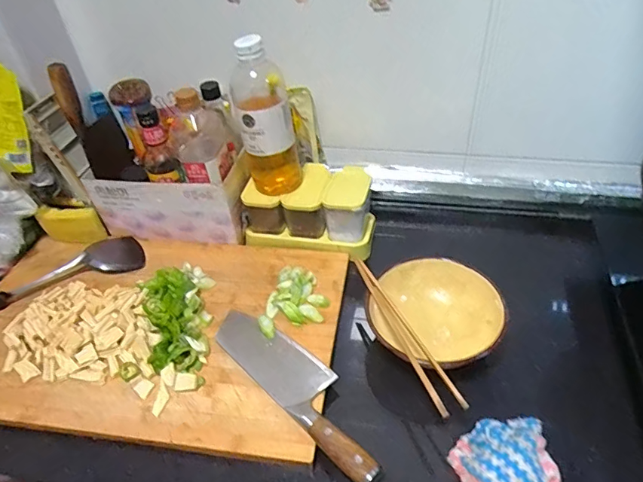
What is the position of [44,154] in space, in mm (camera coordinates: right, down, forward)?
(-436, -136, 746)

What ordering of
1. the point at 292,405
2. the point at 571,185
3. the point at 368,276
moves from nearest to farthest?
the point at 292,405 < the point at 368,276 < the point at 571,185

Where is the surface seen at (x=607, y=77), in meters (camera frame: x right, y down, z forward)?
(0.437, -0.250, 0.712)

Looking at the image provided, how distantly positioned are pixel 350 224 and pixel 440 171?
201 mm

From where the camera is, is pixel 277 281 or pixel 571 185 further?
pixel 571 185

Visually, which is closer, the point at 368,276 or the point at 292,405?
the point at 292,405

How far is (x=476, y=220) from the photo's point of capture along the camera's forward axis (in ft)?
2.791

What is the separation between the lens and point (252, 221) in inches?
31.00

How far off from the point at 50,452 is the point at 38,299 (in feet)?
0.732

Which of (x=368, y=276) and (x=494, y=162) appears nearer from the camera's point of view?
(x=368, y=276)

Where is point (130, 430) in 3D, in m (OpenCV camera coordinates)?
(-0.228, 0.226, 0.564)

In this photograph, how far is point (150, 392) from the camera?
1.960ft

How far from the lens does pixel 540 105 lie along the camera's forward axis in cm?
74.2

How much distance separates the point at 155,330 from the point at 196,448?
173 mm

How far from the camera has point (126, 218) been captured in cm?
78.8

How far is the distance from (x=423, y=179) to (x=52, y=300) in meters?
0.620

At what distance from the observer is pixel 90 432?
56.7 cm

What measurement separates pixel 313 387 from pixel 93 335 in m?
0.310

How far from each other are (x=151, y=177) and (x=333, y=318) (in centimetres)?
35.0

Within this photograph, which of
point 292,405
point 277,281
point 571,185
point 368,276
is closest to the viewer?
point 292,405

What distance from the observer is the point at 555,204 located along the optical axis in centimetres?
80.9

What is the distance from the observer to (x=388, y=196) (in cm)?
84.8

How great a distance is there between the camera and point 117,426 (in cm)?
56.7
